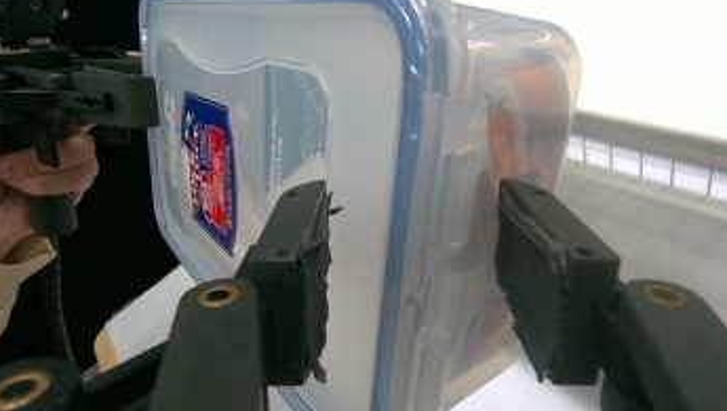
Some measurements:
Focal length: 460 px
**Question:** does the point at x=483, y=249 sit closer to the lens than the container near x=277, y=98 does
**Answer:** yes

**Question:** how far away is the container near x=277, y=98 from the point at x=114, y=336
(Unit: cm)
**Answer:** approximately 50.2 centimetres

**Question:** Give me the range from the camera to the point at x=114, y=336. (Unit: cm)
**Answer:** approximately 53.4 centimetres

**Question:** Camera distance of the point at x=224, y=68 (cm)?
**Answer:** approximately 17.7 centimetres

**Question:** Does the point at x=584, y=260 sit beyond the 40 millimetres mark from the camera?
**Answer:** yes

